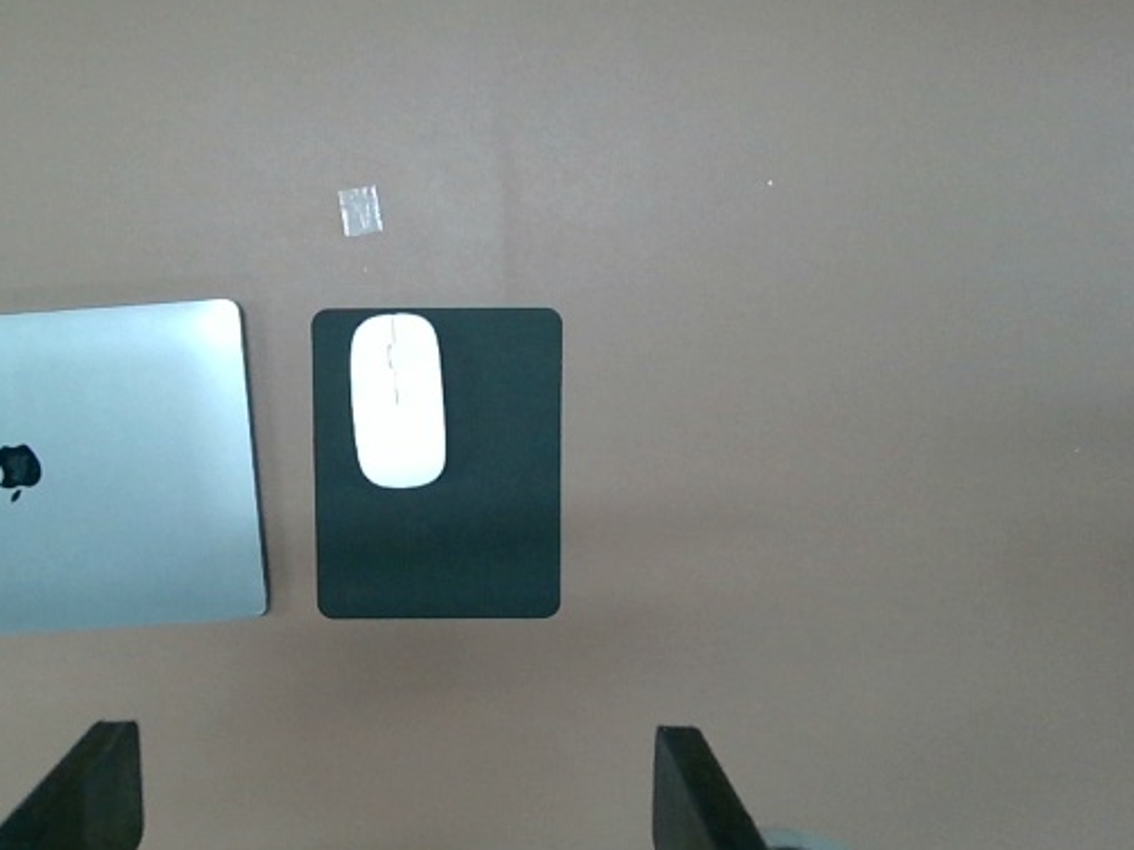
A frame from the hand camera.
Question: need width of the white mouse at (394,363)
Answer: About 0.058 meters.

